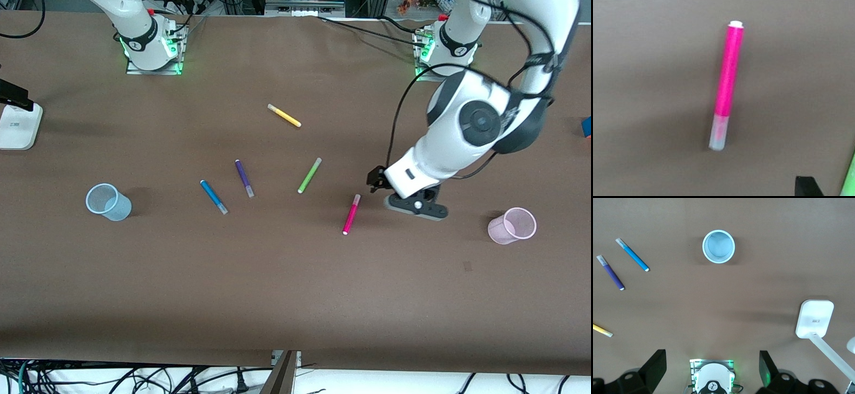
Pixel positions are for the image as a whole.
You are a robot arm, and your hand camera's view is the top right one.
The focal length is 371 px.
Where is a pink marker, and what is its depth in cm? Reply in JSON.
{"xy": [727, 83], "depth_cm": 36.8}
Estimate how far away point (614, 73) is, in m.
0.364
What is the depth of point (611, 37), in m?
0.360
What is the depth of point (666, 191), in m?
0.385
